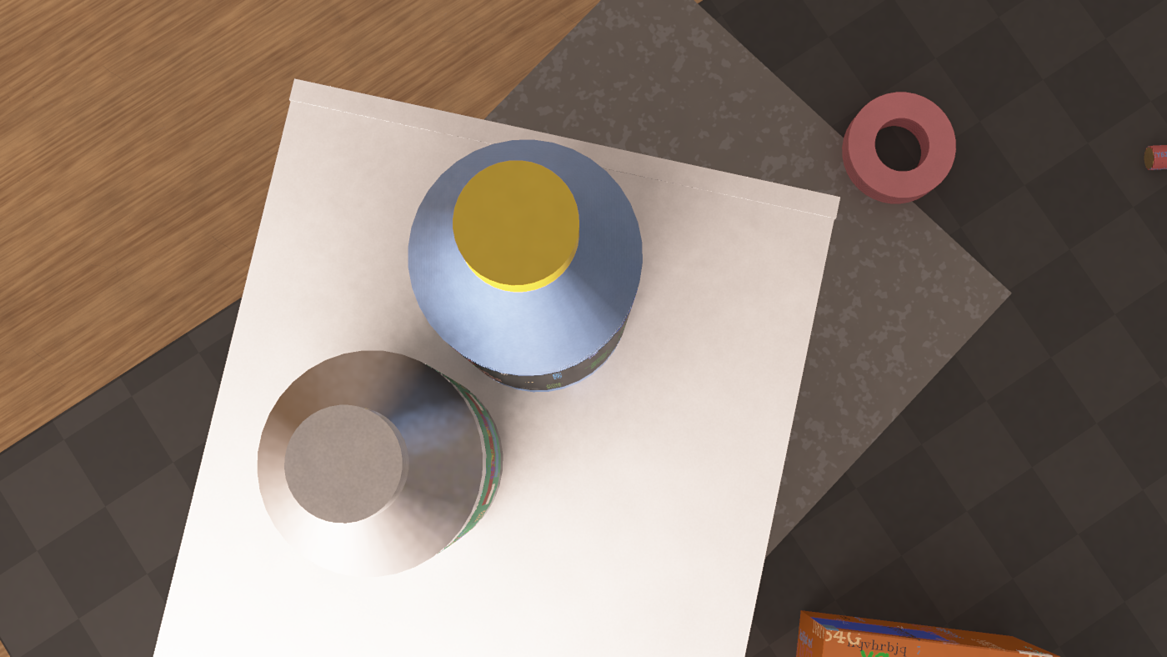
1. Please report how much more distance separates the camera from the surface at column 914, row 645 than from the bottle near column 527, row 263.
1. 9.5 inches 2. 6.1 inches 3. 4.0 inches 4. 14.7 inches
4
2. Please report how much more distance separates the camera from the surface at column 997, row 651 than from the surface at column 756, row 273.
1. 5.7 inches 2. 8.1 inches 3. 11.7 inches
2
3. Please report how much more distance separates the camera from the surface at column 900, row 531 than from the surface at column 641, row 310.
1. 22.1 inches 2. 6.0 inches 3. 11.5 inches
3
4. Please report how much more distance separates the camera from the surface at column 827, row 292 than from the surface at column 611, row 394.
1. 22.9 inches 2. 43.3 inches 3. 12.1 inches
3
